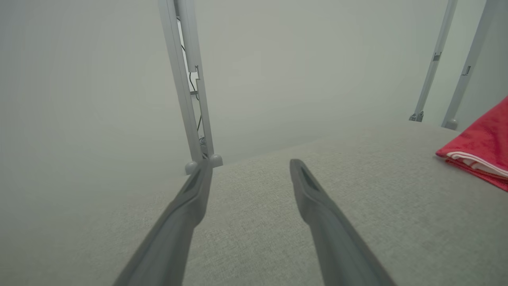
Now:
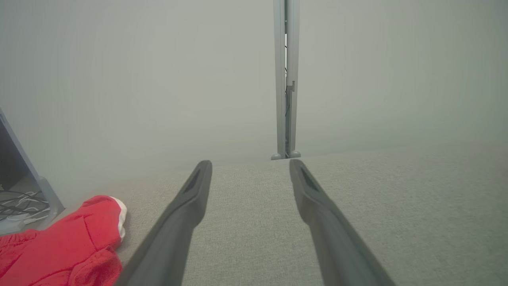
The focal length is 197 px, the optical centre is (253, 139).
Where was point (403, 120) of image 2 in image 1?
[320, 106]
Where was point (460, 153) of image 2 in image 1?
[384, 136]
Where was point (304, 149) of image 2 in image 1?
[224, 151]
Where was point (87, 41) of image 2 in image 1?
out of view
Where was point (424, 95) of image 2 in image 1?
[336, 79]
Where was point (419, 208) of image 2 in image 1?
[377, 234]
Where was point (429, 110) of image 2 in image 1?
[342, 94]
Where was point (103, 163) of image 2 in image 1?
out of view
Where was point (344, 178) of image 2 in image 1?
[270, 200]
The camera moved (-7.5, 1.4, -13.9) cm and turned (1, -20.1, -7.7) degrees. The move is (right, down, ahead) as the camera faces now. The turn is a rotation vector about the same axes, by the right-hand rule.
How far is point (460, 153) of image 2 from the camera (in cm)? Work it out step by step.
Same point in image 1: (384, 136)
Lens distortion: too large to triangulate
Depth ≈ 43.5 cm
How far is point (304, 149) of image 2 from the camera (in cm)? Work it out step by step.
Same point in image 1: (224, 151)
Lens distortion: small
Corrected for the turn = (224, 151) rotated by (-1, 20.1, 7.7) degrees = (292, 155)
Parallax in x = 292 − 304 = -12 px
Pixels from centre = 292 − 253 = 39 px
Depth = (focal length × move right − pixels from centre × move ahead) ÷ parallax = (197 × (-7.5) − 39 × (-13.9)) ÷ (-12) = (-1477.5 − (-542.1)) ÷ (-12) = -935.4 ÷ (-12) = 78.0 cm
